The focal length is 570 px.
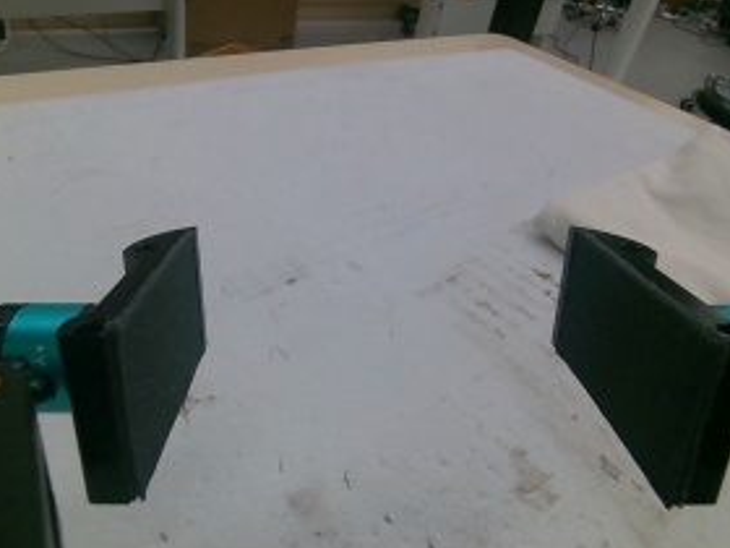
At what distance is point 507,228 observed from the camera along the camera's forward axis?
31.2cm

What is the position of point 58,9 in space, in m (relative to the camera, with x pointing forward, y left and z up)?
(1.543, 0.876, 0.757)

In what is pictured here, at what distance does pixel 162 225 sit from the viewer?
256 mm

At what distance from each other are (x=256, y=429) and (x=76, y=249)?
117 mm

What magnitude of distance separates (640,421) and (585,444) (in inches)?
4.96

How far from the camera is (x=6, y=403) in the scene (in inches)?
2.42

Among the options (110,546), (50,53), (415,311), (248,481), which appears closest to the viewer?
(110,546)

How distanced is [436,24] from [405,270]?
2.083 metres

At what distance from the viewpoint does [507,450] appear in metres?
0.197

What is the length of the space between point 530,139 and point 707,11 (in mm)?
3791

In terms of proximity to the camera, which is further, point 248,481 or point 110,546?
point 248,481

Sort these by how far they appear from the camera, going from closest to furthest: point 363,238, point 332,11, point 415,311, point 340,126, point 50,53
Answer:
point 415,311 < point 363,238 < point 340,126 < point 50,53 < point 332,11

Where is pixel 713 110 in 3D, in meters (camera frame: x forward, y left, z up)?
(1.472, -0.881, 0.414)

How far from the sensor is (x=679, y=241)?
0.334 m

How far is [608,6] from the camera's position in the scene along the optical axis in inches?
100.68

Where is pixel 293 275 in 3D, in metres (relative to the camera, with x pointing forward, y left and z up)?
(0.246, 0.032, -0.001)

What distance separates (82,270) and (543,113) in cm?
37.6

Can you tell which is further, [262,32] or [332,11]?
[332,11]

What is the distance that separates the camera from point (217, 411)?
186mm

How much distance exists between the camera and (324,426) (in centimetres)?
18.9

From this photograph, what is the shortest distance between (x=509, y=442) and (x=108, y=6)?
1847 mm

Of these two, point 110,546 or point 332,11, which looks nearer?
point 110,546

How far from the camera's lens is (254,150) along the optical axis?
1.072 feet
